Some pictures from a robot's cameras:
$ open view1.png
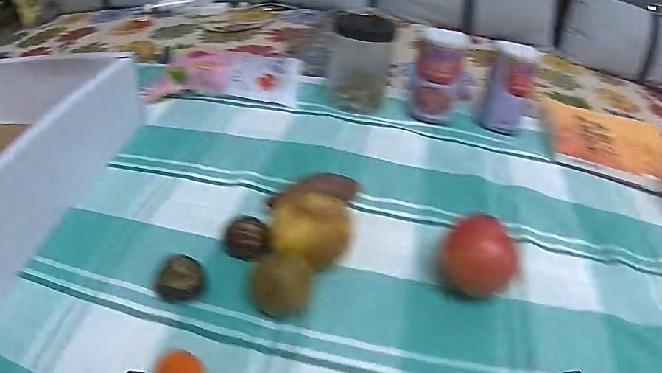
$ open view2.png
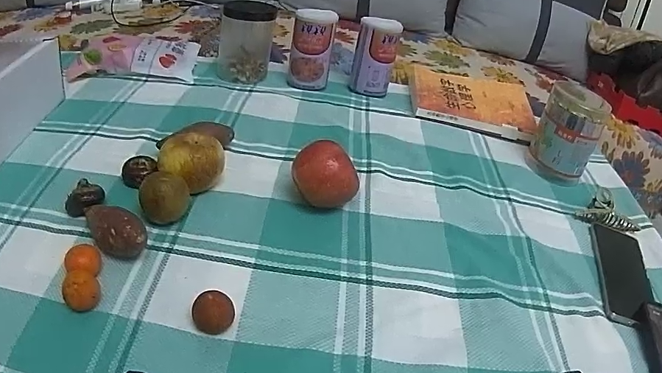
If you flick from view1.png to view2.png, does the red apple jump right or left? Left.
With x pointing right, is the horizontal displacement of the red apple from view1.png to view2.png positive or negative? Negative.
